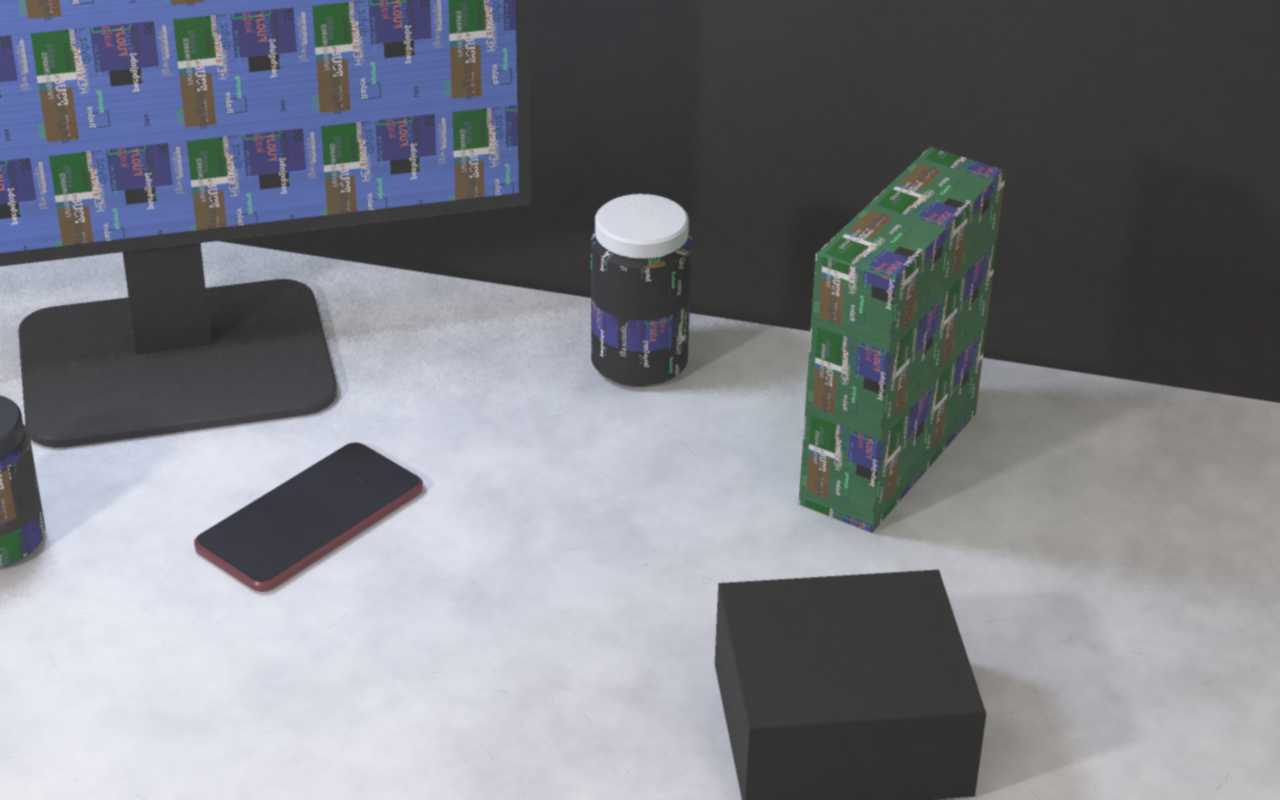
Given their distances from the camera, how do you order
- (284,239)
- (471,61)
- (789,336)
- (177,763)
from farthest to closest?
1. (284,239)
2. (789,336)
3. (471,61)
4. (177,763)

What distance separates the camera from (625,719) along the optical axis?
1.46 meters

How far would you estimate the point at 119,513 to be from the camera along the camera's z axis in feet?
5.28

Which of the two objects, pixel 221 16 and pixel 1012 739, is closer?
pixel 1012 739

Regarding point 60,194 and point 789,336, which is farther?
point 789,336

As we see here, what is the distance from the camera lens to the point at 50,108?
63.03 inches

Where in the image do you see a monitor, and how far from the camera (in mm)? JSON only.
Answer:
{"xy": [230, 159], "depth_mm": 1657}

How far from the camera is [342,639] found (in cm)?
151.0

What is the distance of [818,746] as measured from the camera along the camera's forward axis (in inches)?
53.82

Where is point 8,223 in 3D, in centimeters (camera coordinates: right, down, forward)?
(-43.5, -12.2, 164.3)

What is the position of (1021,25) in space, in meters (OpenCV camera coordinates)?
(0.282, -0.277, 1.762)

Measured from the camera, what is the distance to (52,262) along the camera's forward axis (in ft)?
6.10

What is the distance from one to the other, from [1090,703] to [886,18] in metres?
0.57

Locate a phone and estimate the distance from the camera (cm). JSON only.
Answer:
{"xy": [308, 516], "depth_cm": 159.6}

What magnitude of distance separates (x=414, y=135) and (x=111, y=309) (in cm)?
28.6

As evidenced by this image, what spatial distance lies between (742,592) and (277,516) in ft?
1.12

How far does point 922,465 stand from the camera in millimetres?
1648

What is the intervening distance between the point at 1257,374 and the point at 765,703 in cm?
69.0

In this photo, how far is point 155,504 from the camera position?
1617 millimetres
